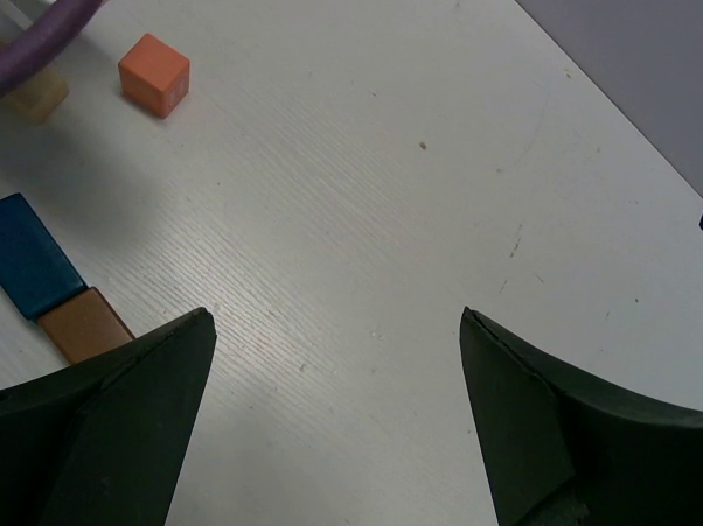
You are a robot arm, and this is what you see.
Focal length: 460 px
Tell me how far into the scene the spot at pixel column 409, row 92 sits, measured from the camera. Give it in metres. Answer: approx. 0.374 metres
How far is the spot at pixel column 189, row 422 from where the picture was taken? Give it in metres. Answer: approx. 0.129 metres
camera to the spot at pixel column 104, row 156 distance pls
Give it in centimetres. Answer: approx. 27.6 centimetres
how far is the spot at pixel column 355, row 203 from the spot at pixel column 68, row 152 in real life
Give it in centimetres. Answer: approx. 18.2 centimetres
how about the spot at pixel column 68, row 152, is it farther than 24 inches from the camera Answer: no
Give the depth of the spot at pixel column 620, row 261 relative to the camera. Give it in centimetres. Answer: approx. 41.3 centimetres
